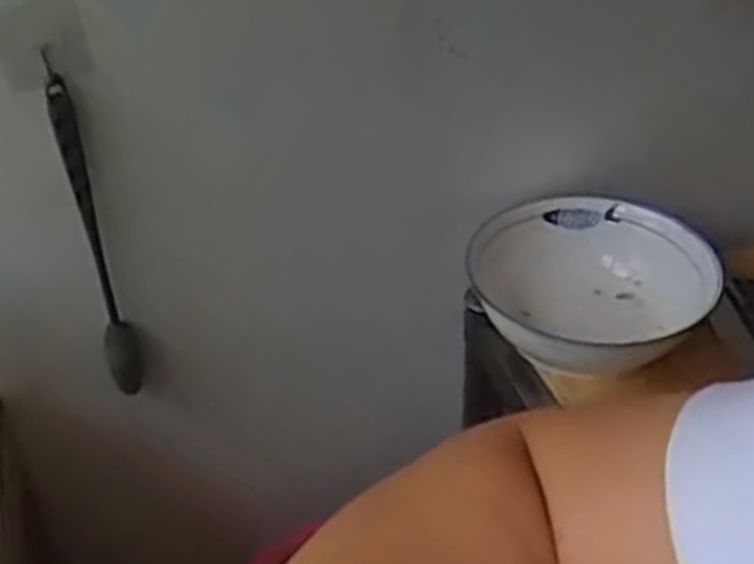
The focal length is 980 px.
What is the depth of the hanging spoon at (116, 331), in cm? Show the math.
Edge pixels: (58, 75), (132, 394)
Actual size across the view: about 23.8 cm
Size in the image = sqrt((132 - 58)^2 + (394 - 75)^2) = 327 px
Depth = focal length * actual size / size in the image = 980 * 23.8 / 327 = 71.3 cm
